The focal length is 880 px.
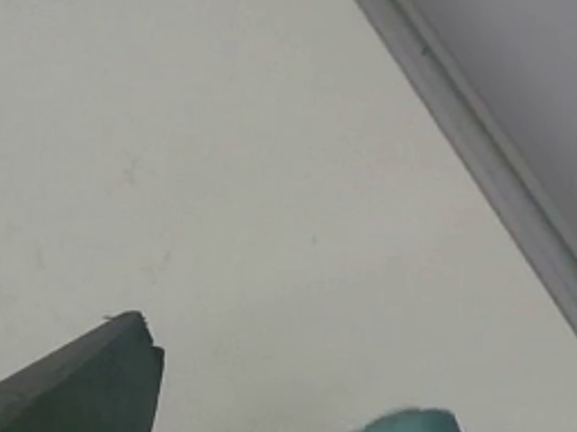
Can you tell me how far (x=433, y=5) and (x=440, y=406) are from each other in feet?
1.042

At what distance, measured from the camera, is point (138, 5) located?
668 millimetres

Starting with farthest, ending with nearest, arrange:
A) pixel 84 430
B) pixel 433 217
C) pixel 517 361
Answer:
pixel 433 217 > pixel 517 361 > pixel 84 430

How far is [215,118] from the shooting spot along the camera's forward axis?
60.1 centimetres

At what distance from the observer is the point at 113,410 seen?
0.434ft

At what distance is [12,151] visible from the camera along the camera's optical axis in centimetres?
60.6

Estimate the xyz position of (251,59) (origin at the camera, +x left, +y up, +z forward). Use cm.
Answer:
(2.4, 10.9, 62.6)

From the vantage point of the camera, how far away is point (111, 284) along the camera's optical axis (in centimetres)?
54.2

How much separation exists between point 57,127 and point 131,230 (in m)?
0.103

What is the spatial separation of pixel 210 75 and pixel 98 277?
16.6 centimetres

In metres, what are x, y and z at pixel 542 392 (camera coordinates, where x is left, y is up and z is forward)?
(-0.139, -0.097, 0.468)

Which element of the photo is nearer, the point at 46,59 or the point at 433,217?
the point at 433,217

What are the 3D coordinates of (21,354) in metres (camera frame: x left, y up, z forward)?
(0.149, -0.079, 0.525)

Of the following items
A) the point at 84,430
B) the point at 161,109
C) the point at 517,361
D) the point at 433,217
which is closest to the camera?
the point at 84,430

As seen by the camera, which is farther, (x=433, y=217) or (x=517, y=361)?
(x=433, y=217)

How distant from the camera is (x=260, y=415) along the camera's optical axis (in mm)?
485

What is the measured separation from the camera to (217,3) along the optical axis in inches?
25.94

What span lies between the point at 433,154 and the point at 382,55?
93mm

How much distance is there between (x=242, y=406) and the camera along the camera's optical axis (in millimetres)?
489

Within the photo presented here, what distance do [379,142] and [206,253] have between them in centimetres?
13.2

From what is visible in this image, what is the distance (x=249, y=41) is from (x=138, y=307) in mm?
213

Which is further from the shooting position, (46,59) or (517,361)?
(46,59)

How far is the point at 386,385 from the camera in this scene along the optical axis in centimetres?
48.4
